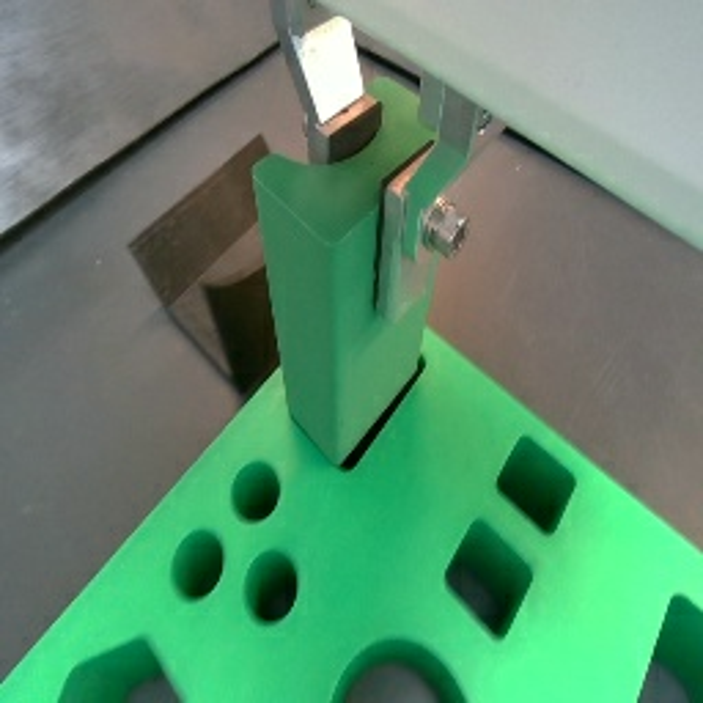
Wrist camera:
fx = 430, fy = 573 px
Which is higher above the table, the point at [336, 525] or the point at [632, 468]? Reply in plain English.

The one that's higher is the point at [336, 525].

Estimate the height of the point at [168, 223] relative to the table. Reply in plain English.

The point at [168, 223] is 3.3 centimeters above the table.

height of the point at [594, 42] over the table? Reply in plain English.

Measured up from the table, the point at [594, 42] is at 19.7 centimeters.

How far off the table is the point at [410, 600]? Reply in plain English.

Measured up from the table, the point at [410, 600] is at 4.9 centimeters.

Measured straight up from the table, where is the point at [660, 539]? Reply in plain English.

Relative to the table, the height of the point at [660, 539] is 4.9 centimeters.

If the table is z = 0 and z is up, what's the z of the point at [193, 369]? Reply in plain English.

Measured up from the table, the point at [193, 369] is at 0.0 centimeters.

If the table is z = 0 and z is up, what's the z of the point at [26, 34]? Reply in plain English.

Relative to the table, the height of the point at [26, 34] is 7.3 centimeters.

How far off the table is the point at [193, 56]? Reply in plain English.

Measured up from the table, the point at [193, 56] is at 2.7 centimeters.

